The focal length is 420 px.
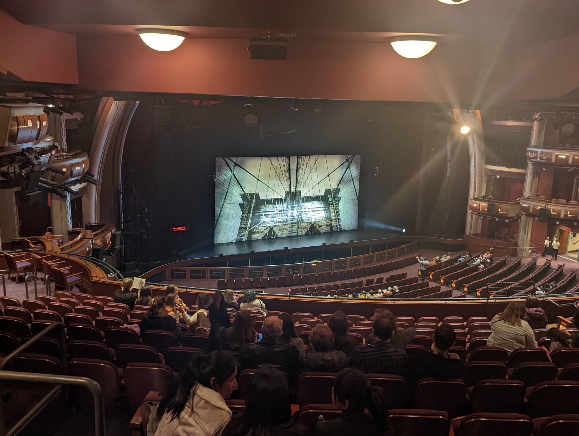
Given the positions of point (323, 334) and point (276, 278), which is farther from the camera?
point (276, 278)

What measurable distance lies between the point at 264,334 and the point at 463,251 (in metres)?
19.7

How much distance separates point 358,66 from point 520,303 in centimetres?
287

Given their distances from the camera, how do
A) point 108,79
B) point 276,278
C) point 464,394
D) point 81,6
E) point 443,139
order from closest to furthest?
1. point 464,394
2. point 81,6
3. point 108,79
4. point 276,278
5. point 443,139

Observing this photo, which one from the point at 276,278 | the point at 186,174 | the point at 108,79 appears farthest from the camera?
the point at 186,174

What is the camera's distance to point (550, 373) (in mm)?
3240

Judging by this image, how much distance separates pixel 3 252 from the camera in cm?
937

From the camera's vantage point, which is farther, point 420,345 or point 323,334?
point 420,345

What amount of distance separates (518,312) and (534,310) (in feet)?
5.27

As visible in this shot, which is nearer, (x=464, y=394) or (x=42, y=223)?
(x=464, y=394)

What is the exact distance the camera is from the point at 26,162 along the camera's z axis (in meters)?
8.39

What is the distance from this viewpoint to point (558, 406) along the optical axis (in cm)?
279

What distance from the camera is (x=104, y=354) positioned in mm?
3449

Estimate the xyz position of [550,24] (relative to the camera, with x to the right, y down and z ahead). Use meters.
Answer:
(2.26, -1.68, 3.55)

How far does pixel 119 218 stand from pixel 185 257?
2.83 meters

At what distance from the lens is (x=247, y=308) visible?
5669 mm

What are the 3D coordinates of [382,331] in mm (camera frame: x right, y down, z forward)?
(719, 872, 3247)

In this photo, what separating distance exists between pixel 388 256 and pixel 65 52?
51.3 feet

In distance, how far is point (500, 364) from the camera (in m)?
3.31

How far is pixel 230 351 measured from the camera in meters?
3.45

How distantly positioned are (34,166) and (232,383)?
8301 millimetres

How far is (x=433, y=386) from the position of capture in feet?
9.29

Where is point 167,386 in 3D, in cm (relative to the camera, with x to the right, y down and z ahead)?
(-85, 117, 298)
